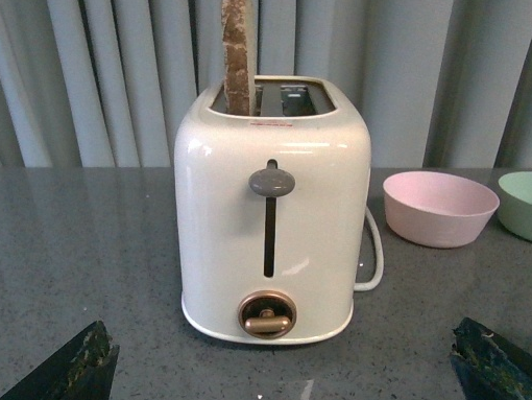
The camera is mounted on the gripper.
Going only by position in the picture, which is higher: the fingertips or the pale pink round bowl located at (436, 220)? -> The pale pink round bowl located at (436, 220)
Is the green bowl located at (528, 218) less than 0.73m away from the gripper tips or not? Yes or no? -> Yes
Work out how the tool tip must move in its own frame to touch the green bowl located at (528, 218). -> Right 0.294m, then down 0.128m, then forward 0.303m
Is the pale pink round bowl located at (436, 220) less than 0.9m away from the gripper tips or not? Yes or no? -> Yes
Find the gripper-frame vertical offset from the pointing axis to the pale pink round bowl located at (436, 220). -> Down 0.118m
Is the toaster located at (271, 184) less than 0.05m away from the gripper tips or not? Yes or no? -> No
